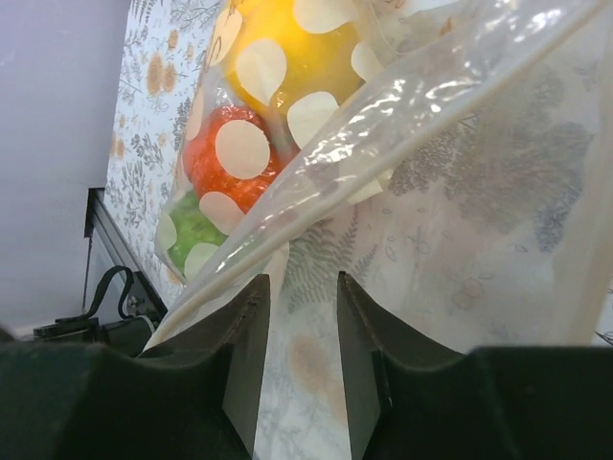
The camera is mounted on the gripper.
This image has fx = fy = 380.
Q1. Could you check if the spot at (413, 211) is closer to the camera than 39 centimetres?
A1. Yes.

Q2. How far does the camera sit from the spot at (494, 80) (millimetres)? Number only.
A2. 162

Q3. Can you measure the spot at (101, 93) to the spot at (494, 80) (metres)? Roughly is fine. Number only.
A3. 0.56

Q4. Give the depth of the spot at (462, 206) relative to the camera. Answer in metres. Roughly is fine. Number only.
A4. 0.18

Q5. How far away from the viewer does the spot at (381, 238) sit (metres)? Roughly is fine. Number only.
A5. 0.21

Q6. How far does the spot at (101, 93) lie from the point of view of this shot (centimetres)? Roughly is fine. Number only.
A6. 55

